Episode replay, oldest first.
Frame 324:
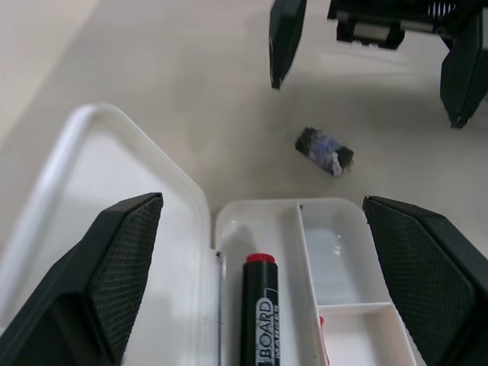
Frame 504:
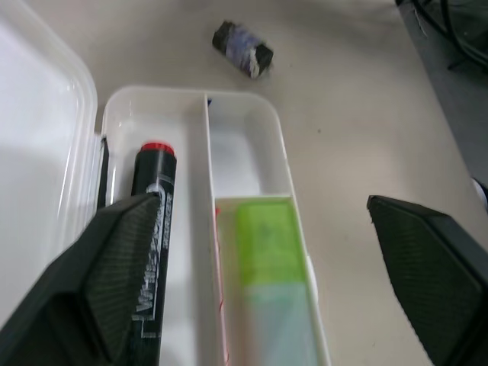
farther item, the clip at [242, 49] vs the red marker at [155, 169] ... clip
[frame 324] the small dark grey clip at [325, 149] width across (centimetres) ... 2.2
